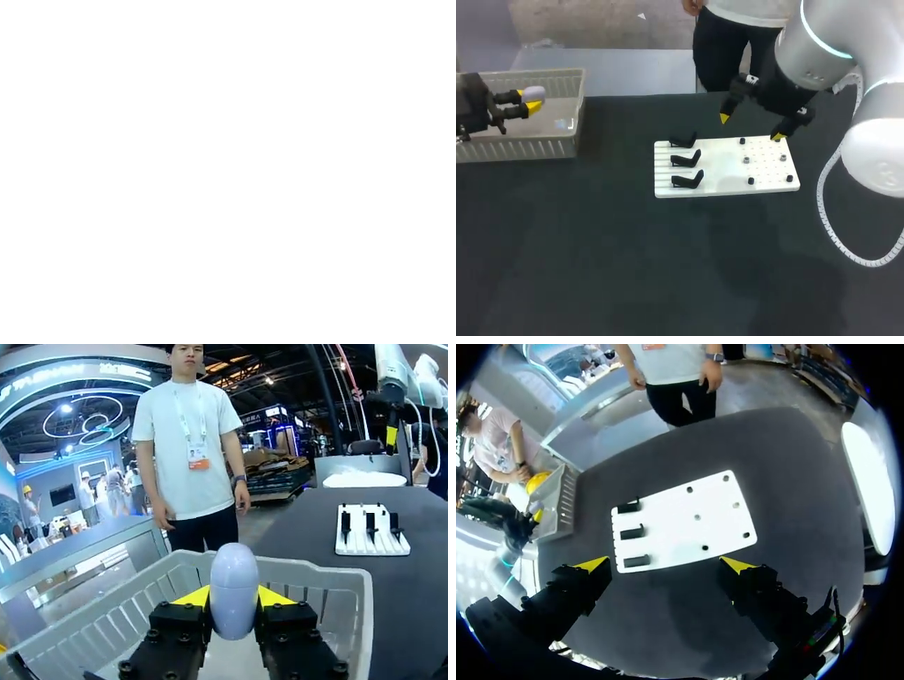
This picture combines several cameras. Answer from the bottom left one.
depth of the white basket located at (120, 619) About 16.6 cm.
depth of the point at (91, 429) About 378.1 cm.
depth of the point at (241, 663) About 13.7 cm.
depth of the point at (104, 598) About 16.0 cm.
